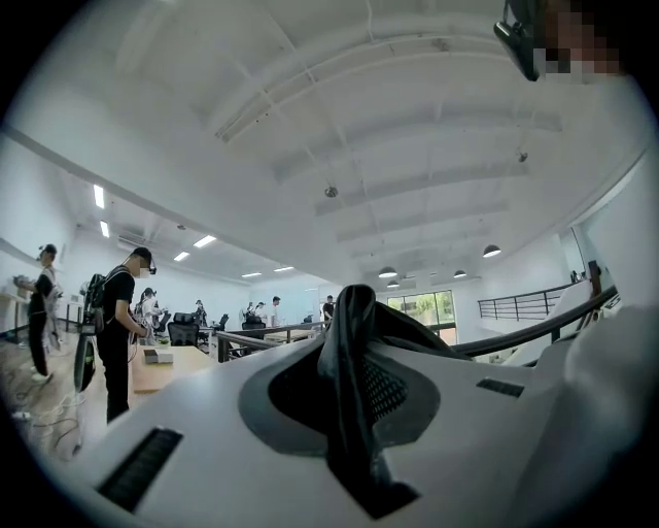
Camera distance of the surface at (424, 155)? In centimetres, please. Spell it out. two hundred twenty-two centimetres
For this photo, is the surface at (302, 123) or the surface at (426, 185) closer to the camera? the surface at (302, 123)
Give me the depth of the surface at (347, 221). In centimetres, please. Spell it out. four hundred thirty-two centimetres
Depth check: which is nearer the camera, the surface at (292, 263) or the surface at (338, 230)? the surface at (292, 263)
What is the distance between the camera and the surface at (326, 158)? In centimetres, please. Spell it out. two hundred twenty-nine centimetres
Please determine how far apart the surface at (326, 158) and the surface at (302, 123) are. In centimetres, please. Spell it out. seventy-one centimetres
